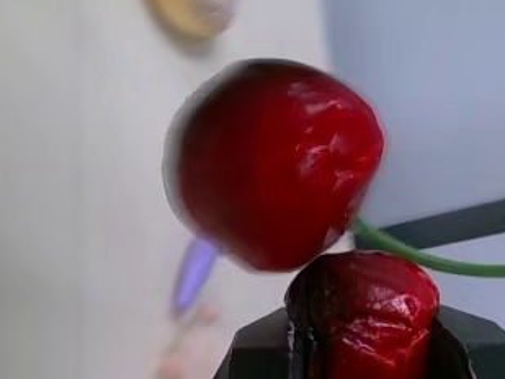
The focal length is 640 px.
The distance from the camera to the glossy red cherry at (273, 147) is 0.080 m.
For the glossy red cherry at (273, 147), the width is 0.027 m.
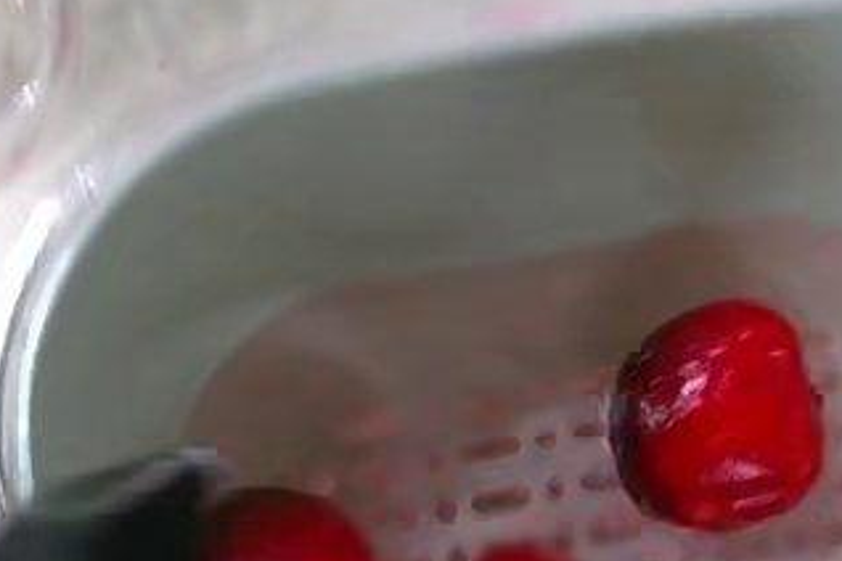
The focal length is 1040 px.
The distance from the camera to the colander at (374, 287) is 0.161 m.
